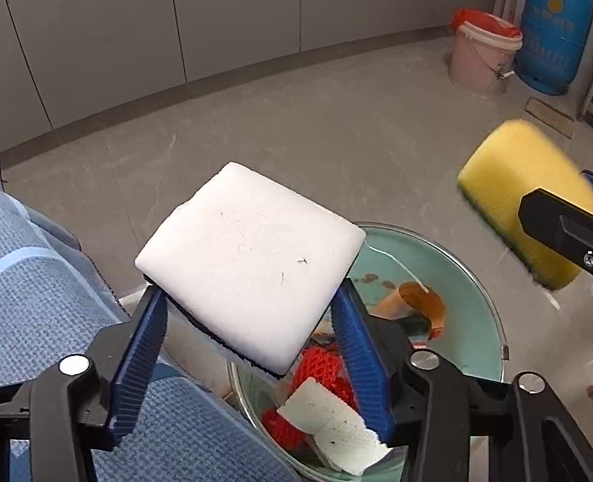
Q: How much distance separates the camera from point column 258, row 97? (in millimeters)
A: Roughly 1129mm.
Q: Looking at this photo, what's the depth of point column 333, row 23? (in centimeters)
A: Roughly 115.4cm.
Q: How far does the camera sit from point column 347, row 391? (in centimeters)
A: Roughly 33.8cm.
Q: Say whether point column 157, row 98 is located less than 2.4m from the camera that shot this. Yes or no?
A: Yes.
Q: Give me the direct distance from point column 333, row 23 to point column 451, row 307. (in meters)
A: Roughly 1.146m.
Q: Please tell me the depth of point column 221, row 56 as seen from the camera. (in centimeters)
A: Roughly 103.5cm.
